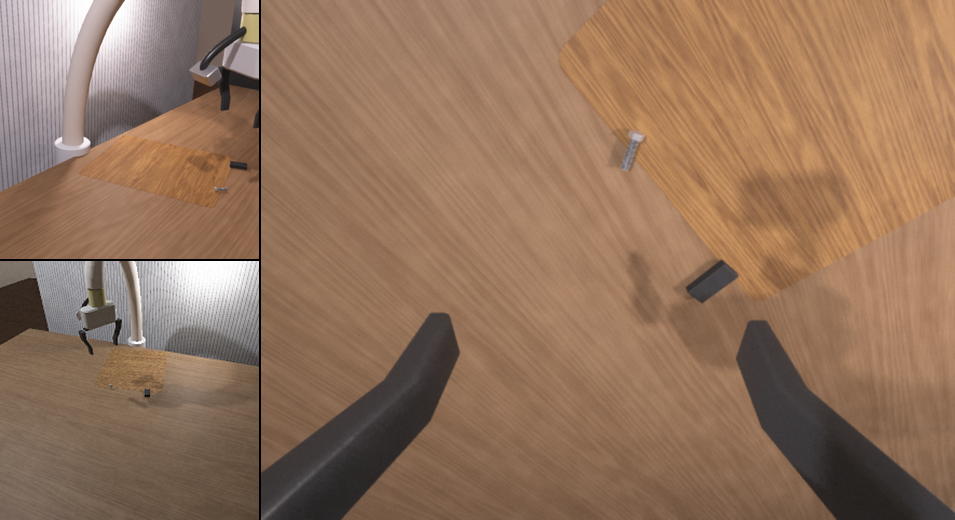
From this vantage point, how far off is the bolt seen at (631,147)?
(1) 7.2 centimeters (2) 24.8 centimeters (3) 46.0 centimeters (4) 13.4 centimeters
(2) 24.8 centimeters
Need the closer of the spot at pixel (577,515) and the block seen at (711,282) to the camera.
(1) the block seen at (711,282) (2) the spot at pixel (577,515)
(1) the block seen at (711,282)
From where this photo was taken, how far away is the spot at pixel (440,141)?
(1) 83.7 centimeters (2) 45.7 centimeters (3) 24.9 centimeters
(3) 24.9 centimeters
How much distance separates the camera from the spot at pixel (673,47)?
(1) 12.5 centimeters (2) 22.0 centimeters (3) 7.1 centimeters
(2) 22.0 centimeters
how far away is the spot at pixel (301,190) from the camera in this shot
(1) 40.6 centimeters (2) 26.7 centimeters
(2) 26.7 centimeters
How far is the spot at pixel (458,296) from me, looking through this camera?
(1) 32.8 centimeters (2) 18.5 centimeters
(1) 32.8 centimeters
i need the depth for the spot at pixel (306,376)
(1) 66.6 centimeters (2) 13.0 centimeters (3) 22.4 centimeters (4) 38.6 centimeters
(4) 38.6 centimeters
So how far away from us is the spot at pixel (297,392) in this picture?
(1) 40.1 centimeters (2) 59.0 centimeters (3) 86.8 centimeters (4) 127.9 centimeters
(1) 40.1 centimeters
